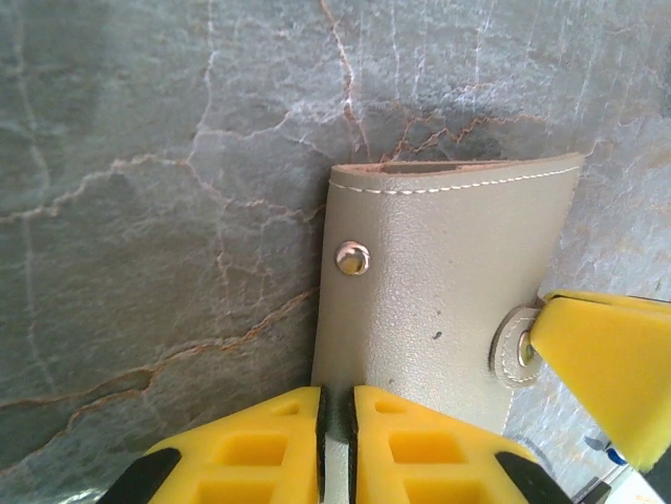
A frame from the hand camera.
Prompt: If I'm looking through this camera, how far away is the surface at (x=148, y=428)?
Response: 0.074 m

Prompt: What's the 3D distance the surface at (x=627, y=224) to the surface at (x=390, y=252)?
Response: 0.185 m

Prompt: How much distance separates the camera from the card holder at (x=440, y=263)?
Response: 0.085 m

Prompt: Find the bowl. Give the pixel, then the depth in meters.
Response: bowl not found

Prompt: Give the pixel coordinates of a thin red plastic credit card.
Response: not in frame

